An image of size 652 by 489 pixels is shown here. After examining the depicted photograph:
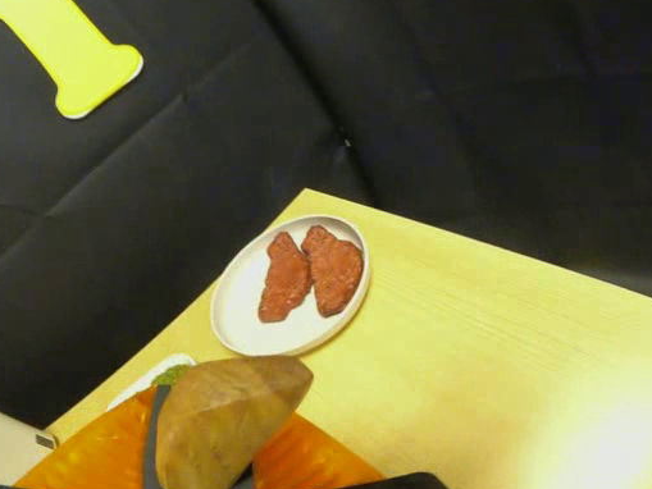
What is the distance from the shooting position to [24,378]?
1.642 feet

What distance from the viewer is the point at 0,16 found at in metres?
0.363

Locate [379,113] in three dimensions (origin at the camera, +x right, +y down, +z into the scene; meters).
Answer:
(0.124, -0.296, 0.805)

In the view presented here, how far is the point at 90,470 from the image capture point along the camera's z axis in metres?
0.075

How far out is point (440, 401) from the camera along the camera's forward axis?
0.321 meters

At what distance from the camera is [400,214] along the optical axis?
1.001m

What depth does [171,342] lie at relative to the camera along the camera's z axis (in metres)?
0.516

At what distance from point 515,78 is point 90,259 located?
2.712 ft

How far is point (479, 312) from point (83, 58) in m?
0.640

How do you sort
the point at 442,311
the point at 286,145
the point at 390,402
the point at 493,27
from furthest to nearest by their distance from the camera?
the point at 286,145 → the point at 493,27 → the point at 442,311 → the point at 390,402

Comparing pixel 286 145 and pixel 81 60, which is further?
pixel 286 145

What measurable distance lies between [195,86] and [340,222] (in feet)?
1.216

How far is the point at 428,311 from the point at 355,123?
1.870ft

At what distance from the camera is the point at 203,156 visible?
64.9cm

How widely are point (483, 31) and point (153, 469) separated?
0.789 meters

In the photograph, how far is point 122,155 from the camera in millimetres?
552

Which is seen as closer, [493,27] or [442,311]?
[442,311]

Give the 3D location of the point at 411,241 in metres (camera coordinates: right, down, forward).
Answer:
(0.101, -0.003, 0.471)

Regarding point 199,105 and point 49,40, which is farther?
point 199,105

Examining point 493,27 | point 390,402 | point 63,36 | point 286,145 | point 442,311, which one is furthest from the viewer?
point 286,145

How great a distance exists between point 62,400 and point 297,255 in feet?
1.631

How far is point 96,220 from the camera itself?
0.544 m

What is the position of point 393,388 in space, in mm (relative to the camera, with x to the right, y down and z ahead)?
(70, 146, 350)
